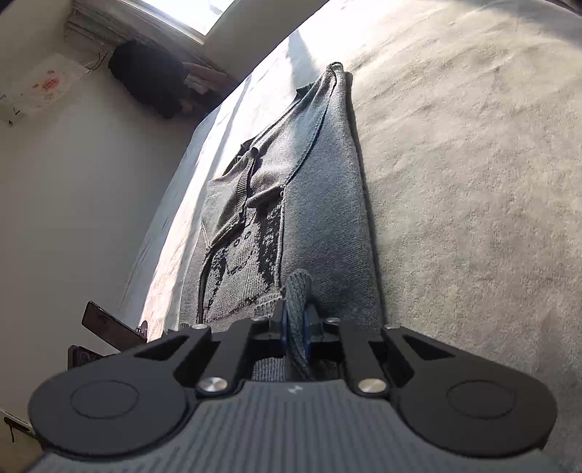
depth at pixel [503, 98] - 120 millimeters.
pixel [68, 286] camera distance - 1283 millimeters.
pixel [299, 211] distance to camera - 226 millimeters.
